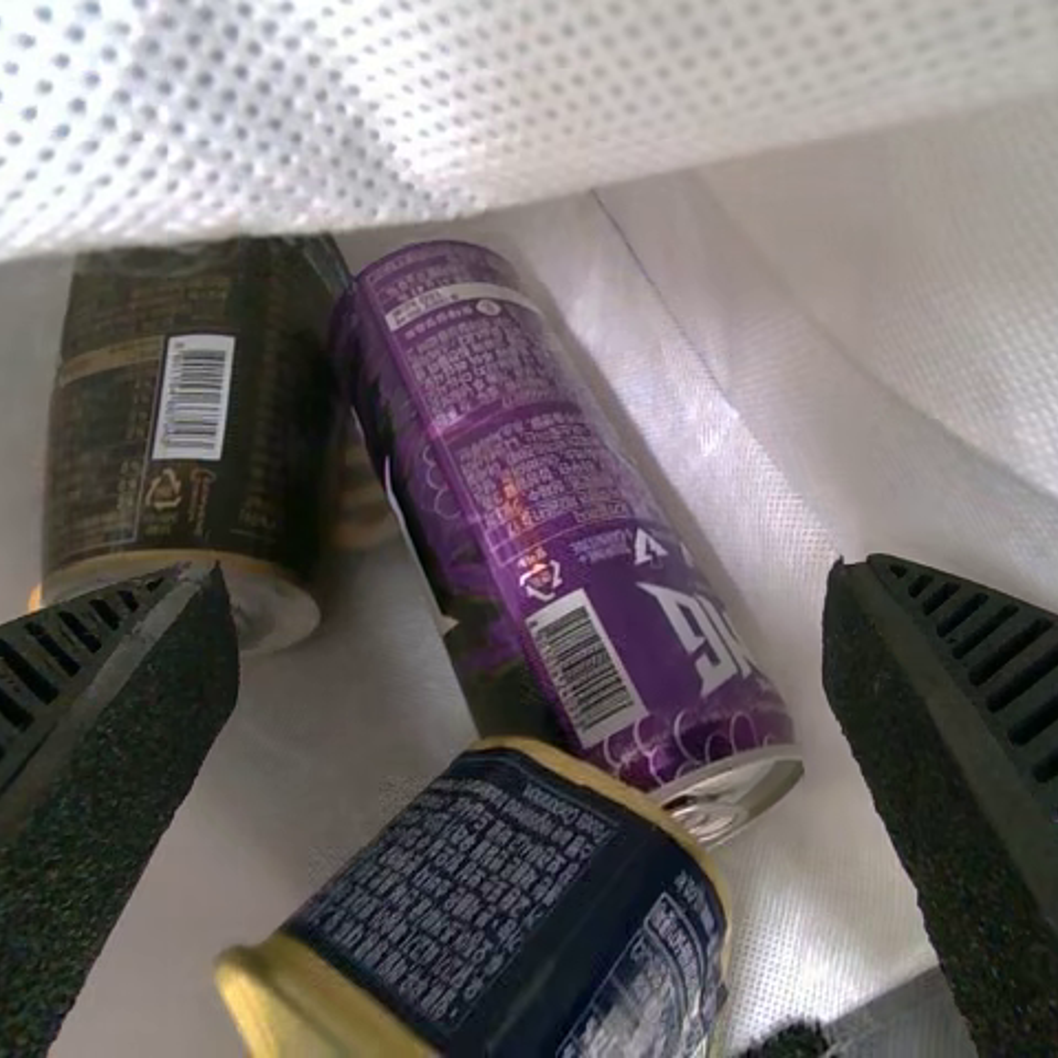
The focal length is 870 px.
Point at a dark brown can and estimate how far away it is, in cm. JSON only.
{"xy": [184, 422], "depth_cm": 20.1}
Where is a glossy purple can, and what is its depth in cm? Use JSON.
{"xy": [547, 508], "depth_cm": 16.9}
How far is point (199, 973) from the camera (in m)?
0.20
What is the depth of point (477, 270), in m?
0.21
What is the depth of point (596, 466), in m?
0.18
